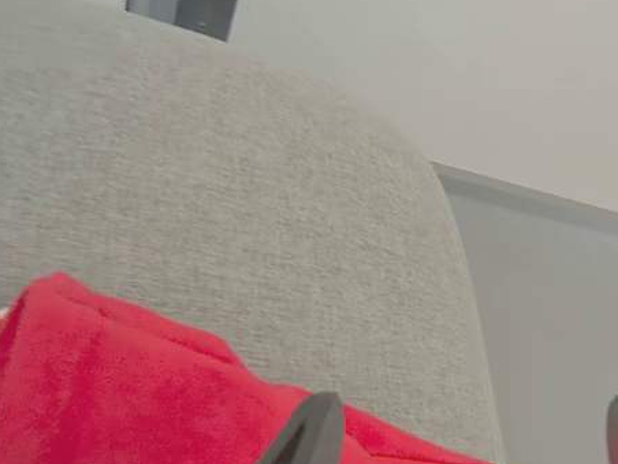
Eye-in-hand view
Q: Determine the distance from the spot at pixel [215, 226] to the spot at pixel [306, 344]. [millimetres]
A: That's roughly 63 millimetres.
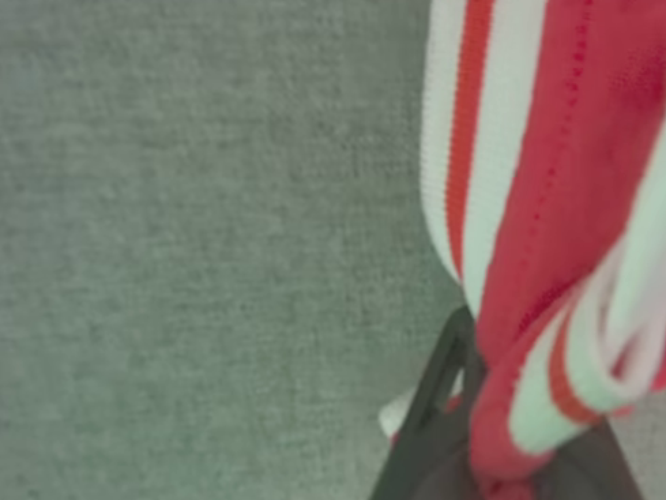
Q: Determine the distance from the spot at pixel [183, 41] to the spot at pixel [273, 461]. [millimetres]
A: That's roughly 78 millimetres.
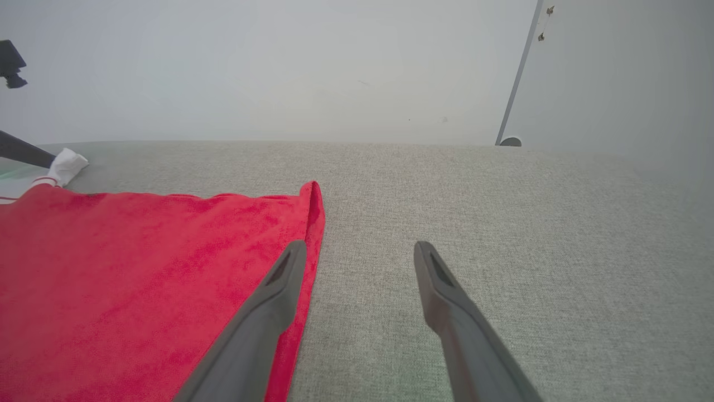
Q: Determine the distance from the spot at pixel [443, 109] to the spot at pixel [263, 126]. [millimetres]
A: That's roughly 345 millimetres.
